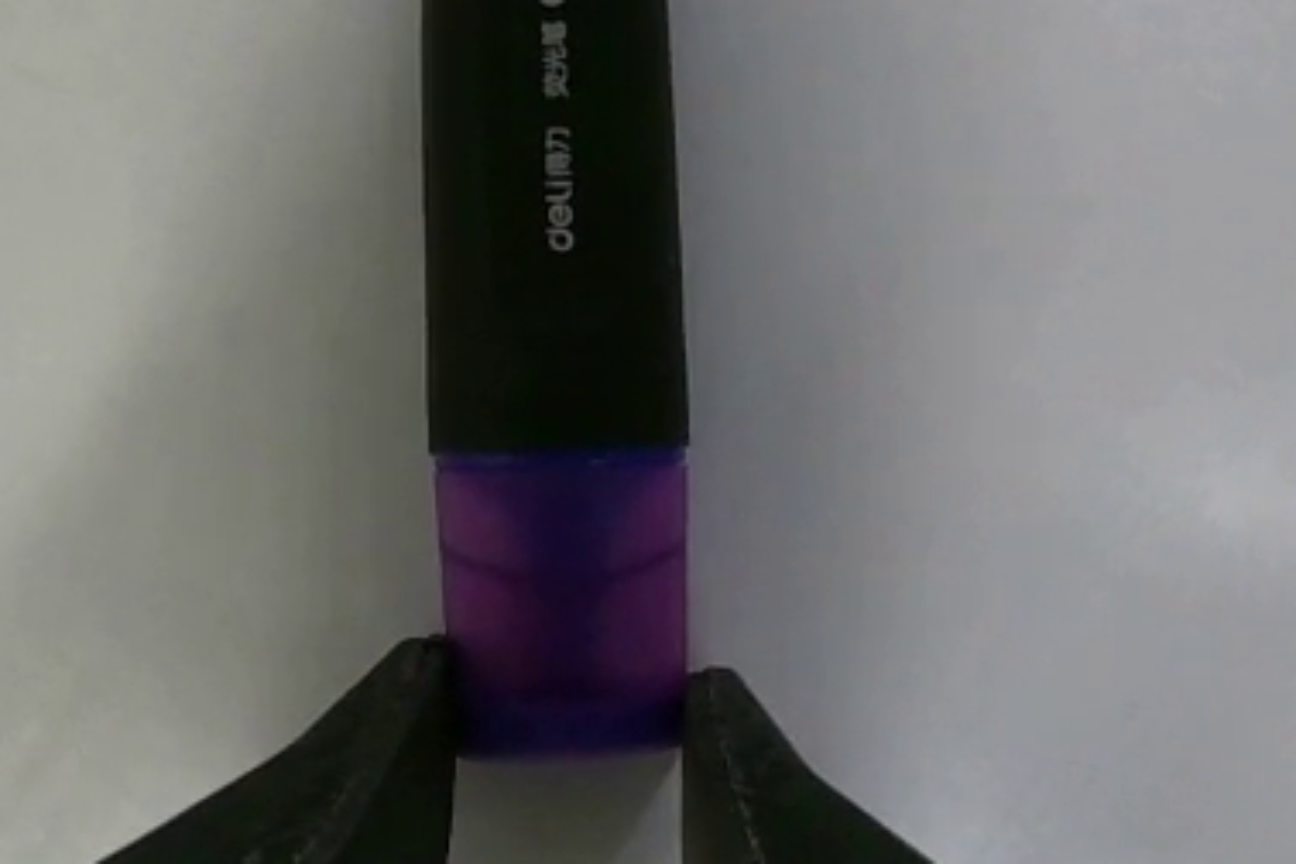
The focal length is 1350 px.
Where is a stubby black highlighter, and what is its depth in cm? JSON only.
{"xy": [546, 80], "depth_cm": 13.3}
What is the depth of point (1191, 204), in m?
0.154
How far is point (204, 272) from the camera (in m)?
0.142
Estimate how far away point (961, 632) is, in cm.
15.6
